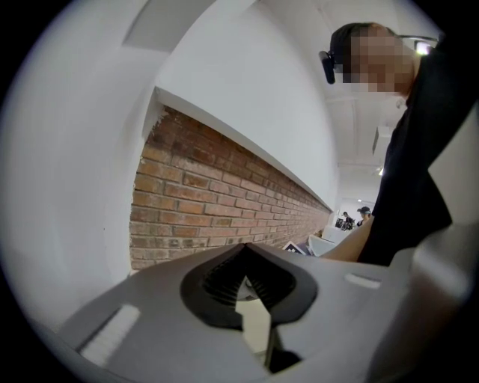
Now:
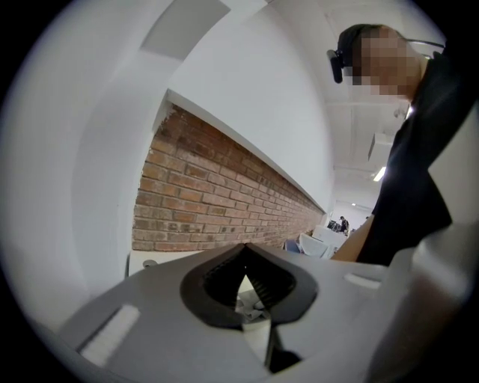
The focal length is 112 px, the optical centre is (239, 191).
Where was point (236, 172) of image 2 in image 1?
[240, 177]
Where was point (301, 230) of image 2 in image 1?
[310, 232]
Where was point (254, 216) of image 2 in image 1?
[262, 223]
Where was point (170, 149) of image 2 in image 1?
[164, 157]
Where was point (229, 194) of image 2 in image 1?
[234, 203]
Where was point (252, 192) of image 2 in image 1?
[259, 198]
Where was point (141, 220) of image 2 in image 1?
[138, 238]
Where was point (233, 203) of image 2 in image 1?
[239, 212]
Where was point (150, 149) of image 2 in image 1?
[141, 159]
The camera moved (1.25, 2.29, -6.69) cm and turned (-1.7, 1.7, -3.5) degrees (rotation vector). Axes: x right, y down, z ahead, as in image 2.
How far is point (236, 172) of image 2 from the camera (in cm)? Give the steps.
Match in image 1: (240, 177)
Lens distortion: small
With the camera's turn undone = (240, 177) rotated by (1.7, -1.7, 3.5) degrees = (238, 174)
Shift in x = 238 - 236 = 2 px, too small to triangulate
Depth ≈ 68.9 cm
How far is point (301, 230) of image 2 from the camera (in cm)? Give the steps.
Match in image 1: (310, 232)
Lens distortion: too large to triangulate
Depth ≈ 202.9 cm
